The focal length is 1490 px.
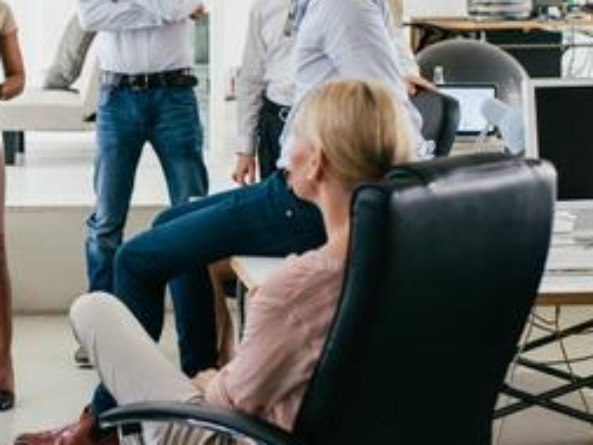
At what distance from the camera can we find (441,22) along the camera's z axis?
28.0 ft

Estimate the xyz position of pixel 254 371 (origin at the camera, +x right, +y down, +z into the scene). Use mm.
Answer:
(-64, 225, 2262)

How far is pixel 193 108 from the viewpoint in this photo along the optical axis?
4.83 meters

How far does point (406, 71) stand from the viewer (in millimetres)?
4189

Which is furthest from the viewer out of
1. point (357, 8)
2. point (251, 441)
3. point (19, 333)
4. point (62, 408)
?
point (19, 333)

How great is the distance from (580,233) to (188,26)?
1.82m

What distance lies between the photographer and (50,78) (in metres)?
9.81

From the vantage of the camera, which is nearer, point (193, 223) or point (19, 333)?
point (193, 223)

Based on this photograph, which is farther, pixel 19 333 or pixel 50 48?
pixel 50 48

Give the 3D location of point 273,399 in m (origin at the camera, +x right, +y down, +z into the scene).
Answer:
(-0.04, 0.27, 2.27)

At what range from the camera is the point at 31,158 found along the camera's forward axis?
374 inches

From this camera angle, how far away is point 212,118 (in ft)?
27.4

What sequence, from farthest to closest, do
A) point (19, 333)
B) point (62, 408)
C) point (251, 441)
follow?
point (19, 333), point (62, 408), point (251, 441)

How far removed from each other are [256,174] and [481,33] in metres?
3.56

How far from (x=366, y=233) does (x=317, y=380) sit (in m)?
0.23

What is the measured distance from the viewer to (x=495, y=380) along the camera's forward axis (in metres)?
2.34

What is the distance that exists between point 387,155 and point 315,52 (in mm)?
1120

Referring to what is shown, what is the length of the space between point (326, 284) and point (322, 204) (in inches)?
10.5

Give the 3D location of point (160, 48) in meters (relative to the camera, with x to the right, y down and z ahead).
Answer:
(-0.44, -0.56, 4.76)

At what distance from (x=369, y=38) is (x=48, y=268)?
3005 millimetres

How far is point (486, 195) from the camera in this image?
6.97 ft

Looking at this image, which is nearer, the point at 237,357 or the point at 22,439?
the point at 237,357

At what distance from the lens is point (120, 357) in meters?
2.53
